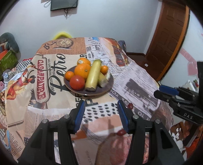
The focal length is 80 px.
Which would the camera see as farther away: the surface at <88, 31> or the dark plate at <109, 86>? The surface at <88, 31>
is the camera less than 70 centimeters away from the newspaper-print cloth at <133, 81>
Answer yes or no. Yes
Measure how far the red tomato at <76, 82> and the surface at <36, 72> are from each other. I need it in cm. Approx. 25.0 centimeters
